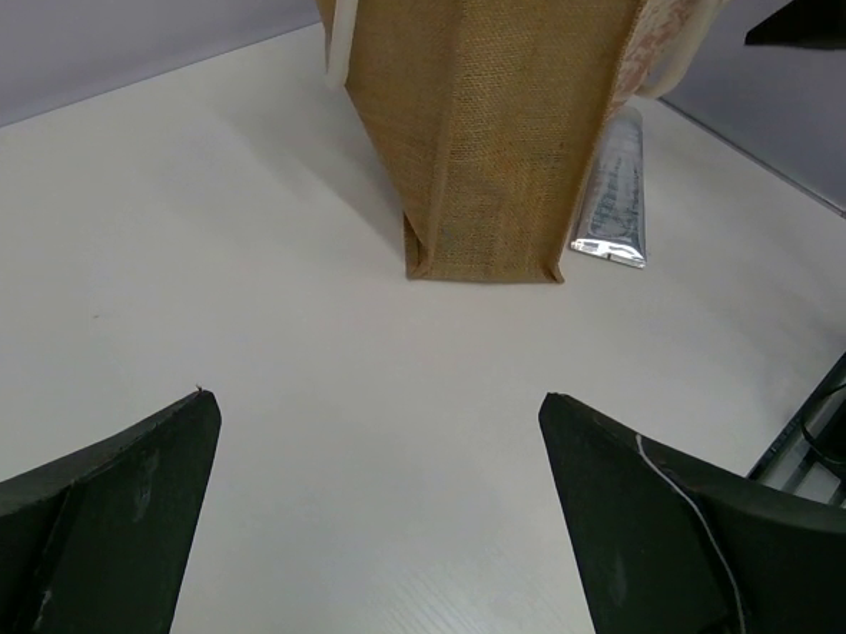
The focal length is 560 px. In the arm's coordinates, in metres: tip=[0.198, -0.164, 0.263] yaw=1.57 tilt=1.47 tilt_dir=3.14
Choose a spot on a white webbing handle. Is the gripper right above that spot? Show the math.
White webbing handle: at (707, 16)
Spot straight below the gripper: (346, 587)
Gap right in the image ≈ 0.237 m
Gap up in the image ≈ 0.357 m
Image right, in the arm's axes = (cos(yaw), sin(yaw)) = (cos(1.57), sin(1.57)) = (0.001, 1.000)
Image up, in the arm's axes = (-sin(yaw), cos(yaw)) = (-1.000, 0.001)
Move = gap right × image right + gap up × image up = 0.237 × (0.001, 1.000) + 0.357 × (-1.000, 0.001) = (-0.357, 0.237) m
New position = tip + move = (0.198, -0.164) + (-0.357, 0.237) = (-0.159, 0.073) m
Length of the move = √((-0.357)² + 0.237²) = 0.429 m
Lined up (within 0.02 m)? 0.429 ≥ 0.02, so no
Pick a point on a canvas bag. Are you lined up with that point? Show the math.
Canvas bag: at (484, 90)
Spot straight below the gripper: (346, 587)
Gap right in the image ≈ 0.073 m
Gap up in the image ≈ 0.293 m
Image right, in the arm's axes = (cos(yaw), sin(yaw)) = (cos(1.57), sin(1.57)) = (0.001, 1.000)
Image up, in the arm's axes = (-sin(yaw), cos(yaw)) = (-1.000, 0.001)
Move = gap right × image right + gap up × image up = 0.073 × (0.001, 1.000) + 0.293 × (-1.000, 0.001) = (-0.293, 0.073) m
New position = tip + move = (0.198, -0.164) + (-0.293, 0.073) = (-0.095, -0.091) m
Length of the move = √((-0.293)² + 0.073²) = 0.302 m
Lined up (within 0.02 m)? 0.302 ≥ 0.02, so no
